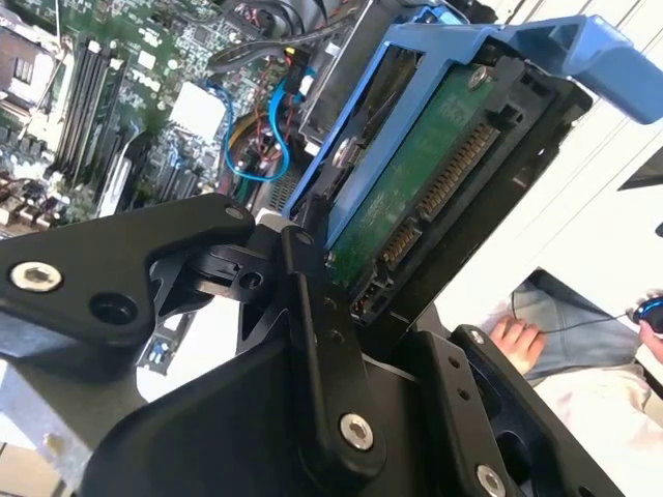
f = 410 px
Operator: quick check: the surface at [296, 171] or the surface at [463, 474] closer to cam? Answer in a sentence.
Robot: Looking at the surface at [296, 171] and the surface at [463, 474], what sits nearer the lens is the surface at [463, 474].
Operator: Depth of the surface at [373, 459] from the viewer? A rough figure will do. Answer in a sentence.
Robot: The depth at the surface at [373, 459] is 6 centimetres.
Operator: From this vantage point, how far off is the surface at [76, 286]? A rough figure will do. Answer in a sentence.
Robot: Measured from the camera, the surface at [76, 286] is 7 centimetres away.
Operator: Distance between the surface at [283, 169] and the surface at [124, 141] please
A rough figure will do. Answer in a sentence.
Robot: Going straight from the surface at [283, 169] to the surface at [124, 141] covers 19 centimetres.
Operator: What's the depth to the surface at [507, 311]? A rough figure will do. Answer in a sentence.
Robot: From the lens, the surface at [507, 311] is about 76 centimetres away.
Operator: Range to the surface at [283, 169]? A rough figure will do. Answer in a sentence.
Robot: The distance between the camera and the surface at [283, 169] comes out to 34 centimetres.
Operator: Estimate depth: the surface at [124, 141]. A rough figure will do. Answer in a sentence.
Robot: The z-distance from the camera to the surface at [124, 141] is 42 centimetres.
